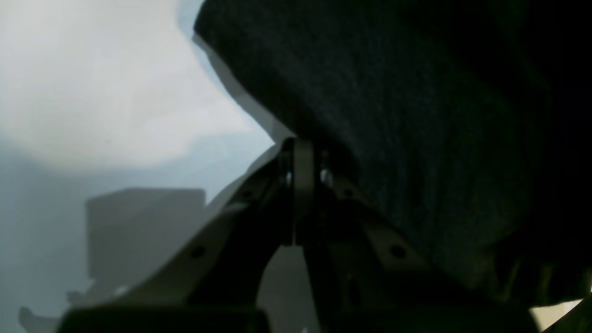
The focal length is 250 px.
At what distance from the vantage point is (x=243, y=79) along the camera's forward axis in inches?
4.65

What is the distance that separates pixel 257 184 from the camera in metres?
0.092

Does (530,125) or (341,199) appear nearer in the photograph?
(341,199)

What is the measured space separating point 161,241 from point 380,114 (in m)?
0.124

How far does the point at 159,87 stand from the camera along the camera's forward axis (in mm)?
112

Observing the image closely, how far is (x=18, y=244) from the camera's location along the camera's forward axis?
4.14 inches

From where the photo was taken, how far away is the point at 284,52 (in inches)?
4.28

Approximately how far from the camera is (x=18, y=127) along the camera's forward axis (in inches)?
3.99

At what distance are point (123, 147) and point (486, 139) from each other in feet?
0.626

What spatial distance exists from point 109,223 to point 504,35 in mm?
220

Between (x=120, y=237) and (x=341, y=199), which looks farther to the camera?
(x=120, y=237)

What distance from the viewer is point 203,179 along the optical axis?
12.1cm

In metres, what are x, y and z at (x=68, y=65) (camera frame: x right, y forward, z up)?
(-0.093, 0.104, 0.041)

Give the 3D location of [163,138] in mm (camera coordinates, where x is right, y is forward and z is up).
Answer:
(-60, 115, 13)

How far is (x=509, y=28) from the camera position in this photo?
133 mm

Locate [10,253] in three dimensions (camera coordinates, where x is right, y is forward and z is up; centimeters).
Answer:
(-11.9, 10.4, -3.6)

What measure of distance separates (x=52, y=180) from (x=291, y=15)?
0.405 ft

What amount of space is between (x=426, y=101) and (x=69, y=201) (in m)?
0.177

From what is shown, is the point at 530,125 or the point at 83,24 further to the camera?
the point at 530,125

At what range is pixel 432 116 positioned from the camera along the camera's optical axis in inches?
5.39
